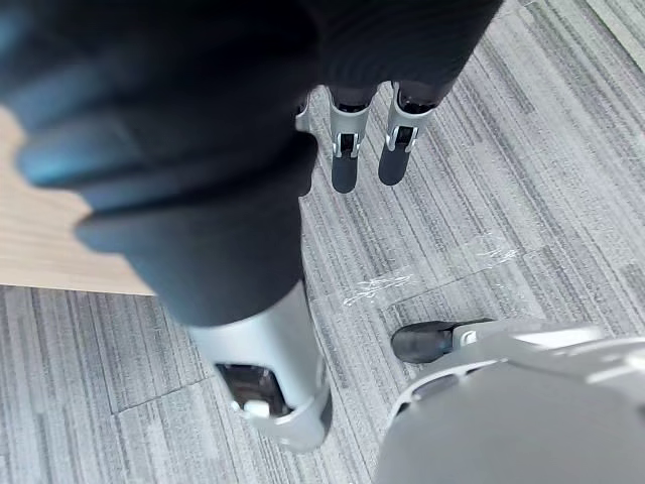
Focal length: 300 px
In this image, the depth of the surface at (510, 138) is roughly 22.7 inches.
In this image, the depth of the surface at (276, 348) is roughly 3.2 inches.
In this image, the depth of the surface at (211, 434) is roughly 24.9 inches.
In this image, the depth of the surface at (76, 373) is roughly 29.5 inches.
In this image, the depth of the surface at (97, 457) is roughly 27.5 inches.
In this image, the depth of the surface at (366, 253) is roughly 23.9 inches.
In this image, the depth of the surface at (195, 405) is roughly 25.6 inches.
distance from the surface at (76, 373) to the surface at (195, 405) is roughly 13.6 inches
